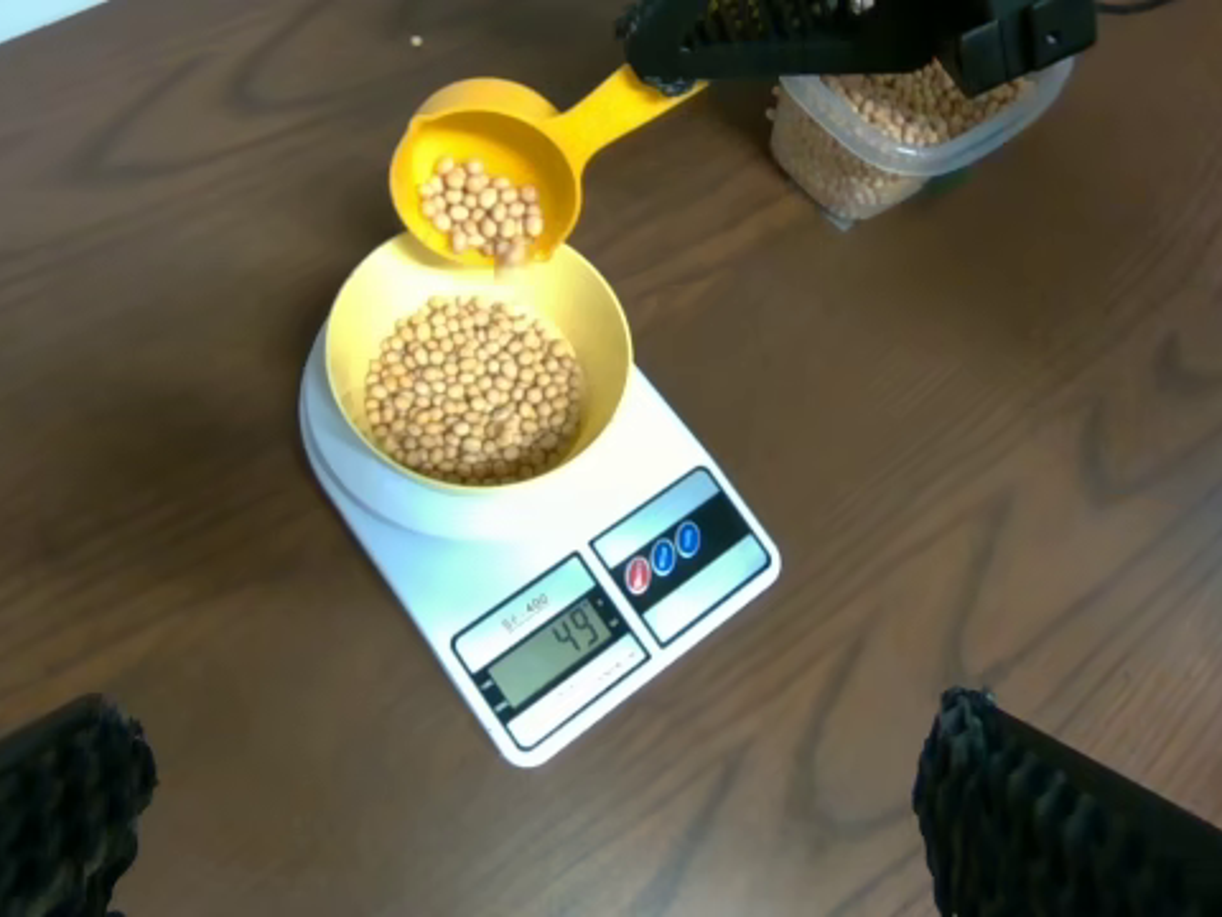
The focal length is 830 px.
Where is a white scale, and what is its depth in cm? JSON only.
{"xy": [566, 584], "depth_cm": 35.4}
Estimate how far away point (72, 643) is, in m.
0.342
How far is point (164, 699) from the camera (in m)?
0.338
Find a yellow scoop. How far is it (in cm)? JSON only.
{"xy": [487, 118], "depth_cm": 26.3}
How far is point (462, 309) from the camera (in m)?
0.364
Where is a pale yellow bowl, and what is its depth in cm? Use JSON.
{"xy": [400, 276], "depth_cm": 34.5}
